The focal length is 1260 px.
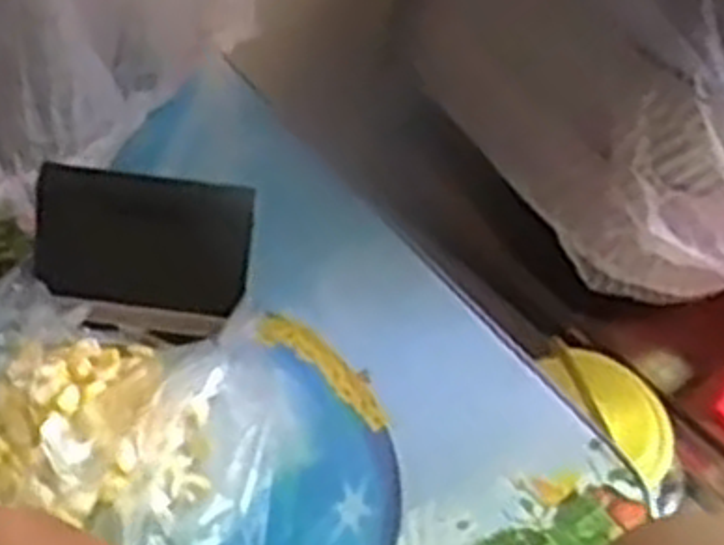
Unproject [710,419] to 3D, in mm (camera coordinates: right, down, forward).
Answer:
(280, 118, 1077)

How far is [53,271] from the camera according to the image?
1.890ft

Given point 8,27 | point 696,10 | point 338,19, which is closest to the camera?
point 8,27

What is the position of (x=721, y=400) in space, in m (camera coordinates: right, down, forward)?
(0.288, 0.102, 1.071)

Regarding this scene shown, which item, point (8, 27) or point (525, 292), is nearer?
point (8, 27)

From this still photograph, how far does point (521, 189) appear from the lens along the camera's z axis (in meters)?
1.05

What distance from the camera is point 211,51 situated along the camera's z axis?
0.73 m

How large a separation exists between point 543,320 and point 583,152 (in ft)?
0.73

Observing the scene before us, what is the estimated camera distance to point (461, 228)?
1.14 m

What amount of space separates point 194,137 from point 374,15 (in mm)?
418

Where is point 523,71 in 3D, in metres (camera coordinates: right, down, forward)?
(0.123, -0.156, 0.992)

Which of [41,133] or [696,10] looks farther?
[696,10]

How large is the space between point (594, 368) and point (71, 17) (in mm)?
492

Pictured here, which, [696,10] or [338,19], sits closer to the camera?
[696,10]

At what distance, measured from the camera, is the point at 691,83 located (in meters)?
0.88

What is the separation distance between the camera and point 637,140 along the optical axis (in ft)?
2.98

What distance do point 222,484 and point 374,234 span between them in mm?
180

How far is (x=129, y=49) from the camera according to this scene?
0.66m

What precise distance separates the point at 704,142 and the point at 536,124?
14.4 cm

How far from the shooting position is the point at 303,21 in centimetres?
110.7

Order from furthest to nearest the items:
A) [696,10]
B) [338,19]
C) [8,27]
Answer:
1. [338,19]
2. [696,10]
3. [8,27]

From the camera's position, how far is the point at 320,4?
108.9 centimetres

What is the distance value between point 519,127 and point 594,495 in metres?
0.49
